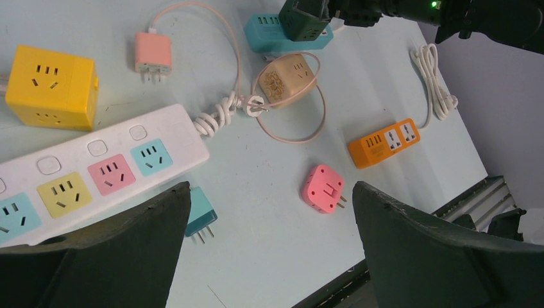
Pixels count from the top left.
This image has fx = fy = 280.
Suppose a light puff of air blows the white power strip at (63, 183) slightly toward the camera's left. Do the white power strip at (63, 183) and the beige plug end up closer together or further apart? further apart
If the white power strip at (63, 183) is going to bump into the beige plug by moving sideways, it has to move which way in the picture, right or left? right
